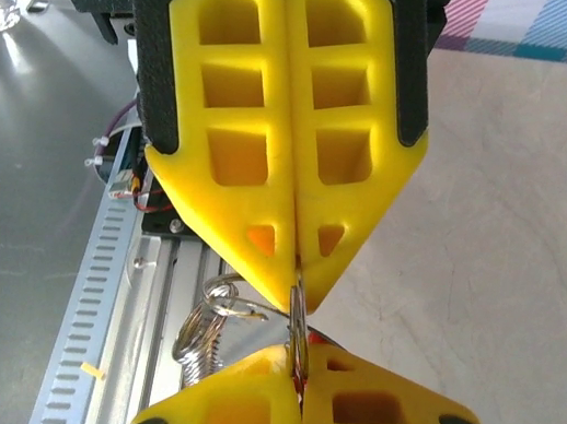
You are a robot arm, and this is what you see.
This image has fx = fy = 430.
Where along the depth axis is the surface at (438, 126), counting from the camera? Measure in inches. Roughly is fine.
22 inches
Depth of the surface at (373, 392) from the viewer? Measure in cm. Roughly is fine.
7 centimeters
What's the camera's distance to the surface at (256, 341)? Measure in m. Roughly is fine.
0.38 meters
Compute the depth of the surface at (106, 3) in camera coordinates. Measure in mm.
107 millimeters
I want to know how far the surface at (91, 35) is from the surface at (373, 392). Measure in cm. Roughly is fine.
64 centimeters
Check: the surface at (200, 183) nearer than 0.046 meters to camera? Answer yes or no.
No
